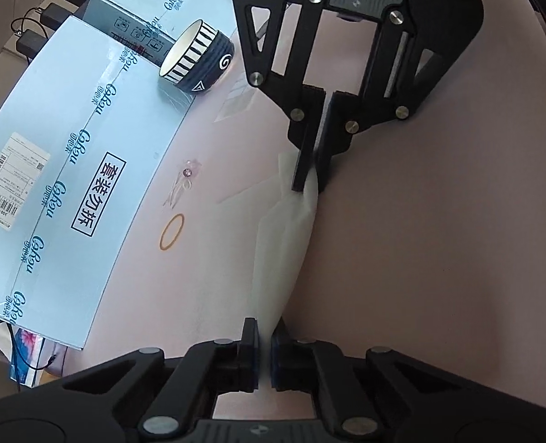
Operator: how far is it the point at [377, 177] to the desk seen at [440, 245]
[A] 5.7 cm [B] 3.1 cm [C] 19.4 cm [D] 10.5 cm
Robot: A
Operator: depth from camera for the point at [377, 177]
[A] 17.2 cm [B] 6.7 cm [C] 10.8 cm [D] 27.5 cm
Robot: A
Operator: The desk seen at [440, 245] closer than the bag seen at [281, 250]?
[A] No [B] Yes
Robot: B
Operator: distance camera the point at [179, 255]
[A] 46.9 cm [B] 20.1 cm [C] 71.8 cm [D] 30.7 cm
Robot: D
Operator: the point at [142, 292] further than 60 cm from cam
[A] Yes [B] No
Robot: B
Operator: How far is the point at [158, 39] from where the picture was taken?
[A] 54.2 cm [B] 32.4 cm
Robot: A
